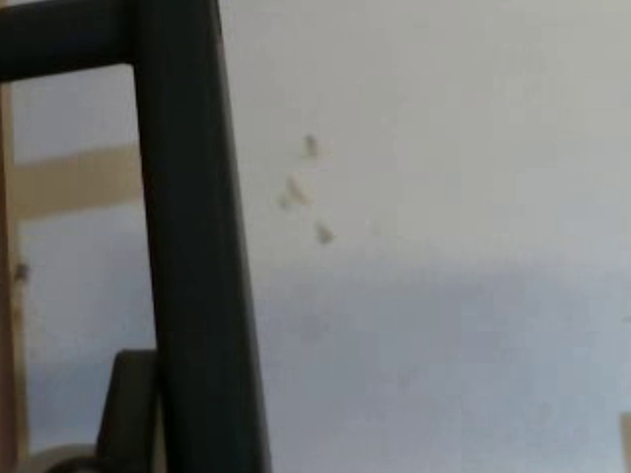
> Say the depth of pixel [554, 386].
About 246 millimeters
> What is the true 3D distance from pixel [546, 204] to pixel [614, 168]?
About 16 millimeters
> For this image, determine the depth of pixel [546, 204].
About 256 millimeters
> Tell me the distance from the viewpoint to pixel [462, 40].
About 269 millimeters
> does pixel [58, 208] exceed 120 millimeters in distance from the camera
Yep
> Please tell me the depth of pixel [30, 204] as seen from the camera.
About 270 millimeters
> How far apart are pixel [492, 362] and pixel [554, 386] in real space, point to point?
About 12 millimeters
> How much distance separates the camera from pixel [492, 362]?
About 249 millimeters
